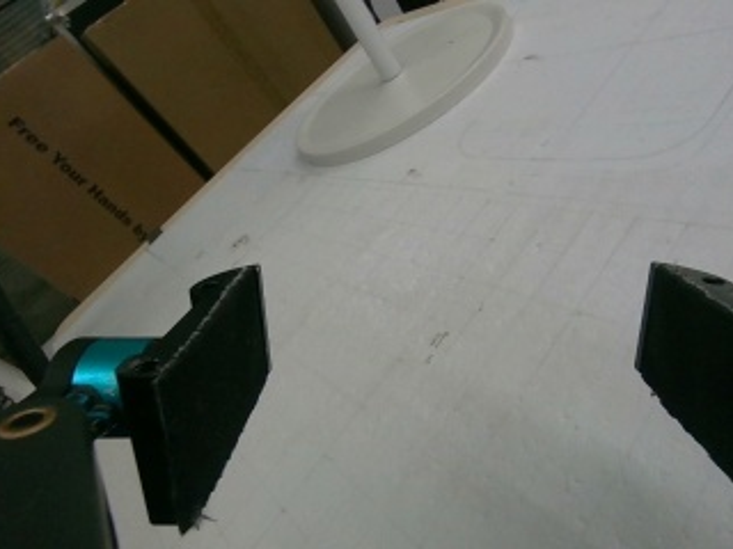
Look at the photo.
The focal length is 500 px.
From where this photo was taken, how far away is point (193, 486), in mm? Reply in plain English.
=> In this image, the depth of point (193, 486) is roughly 75 mm.
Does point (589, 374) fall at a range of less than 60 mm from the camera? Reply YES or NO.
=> NO
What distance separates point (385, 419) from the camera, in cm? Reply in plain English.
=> The camera is separated from point (385, 419) by 19.1 cm.
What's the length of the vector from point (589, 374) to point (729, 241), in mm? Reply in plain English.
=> Point (589, 374) and point (729, 241) are 65 mm apart.
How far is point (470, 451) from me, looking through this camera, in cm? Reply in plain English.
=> The estimated depth of point (470, 451) from the camera is 16.1 cm.
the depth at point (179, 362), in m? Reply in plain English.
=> The depth of point (179, 362) is 0.072 m.
